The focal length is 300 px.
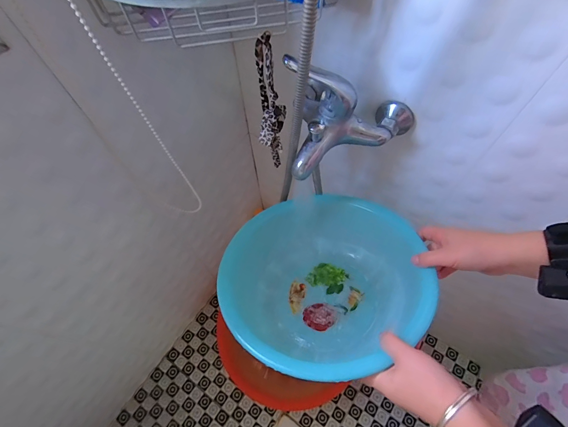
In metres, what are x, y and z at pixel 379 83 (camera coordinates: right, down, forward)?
(0.139, -0.190, 0.440)

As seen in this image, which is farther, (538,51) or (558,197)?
(558,197)

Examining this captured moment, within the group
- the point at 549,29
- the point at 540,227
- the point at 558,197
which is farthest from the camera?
the point at 540,227

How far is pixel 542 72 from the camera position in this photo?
1.037 ft

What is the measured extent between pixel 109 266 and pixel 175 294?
0.287 m

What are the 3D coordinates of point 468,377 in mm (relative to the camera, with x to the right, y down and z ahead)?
(552, 490, 903)

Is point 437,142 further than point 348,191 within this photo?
No

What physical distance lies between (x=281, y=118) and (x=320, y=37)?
0.419 feet

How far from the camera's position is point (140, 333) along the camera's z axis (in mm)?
784

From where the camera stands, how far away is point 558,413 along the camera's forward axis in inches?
18.83

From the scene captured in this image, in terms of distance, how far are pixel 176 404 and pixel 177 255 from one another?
1.660 ft

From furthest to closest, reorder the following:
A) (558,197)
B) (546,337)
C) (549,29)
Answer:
(546,337) → (558,197) → (549,29)

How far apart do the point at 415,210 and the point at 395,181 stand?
0.075m

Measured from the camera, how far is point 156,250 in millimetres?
679

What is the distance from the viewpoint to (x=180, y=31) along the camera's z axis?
0.319 metres

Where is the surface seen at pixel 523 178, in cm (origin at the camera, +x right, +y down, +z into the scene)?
(32.7, -4.7, 41.3)

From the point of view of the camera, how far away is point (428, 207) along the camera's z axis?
56.6cm

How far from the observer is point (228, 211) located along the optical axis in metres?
0.842

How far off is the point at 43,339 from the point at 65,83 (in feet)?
1.484

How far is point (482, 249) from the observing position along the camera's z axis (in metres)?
0.375

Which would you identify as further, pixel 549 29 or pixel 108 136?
pixel 108 136

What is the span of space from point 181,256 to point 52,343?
0.300 m

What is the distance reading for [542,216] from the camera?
17.22 inches
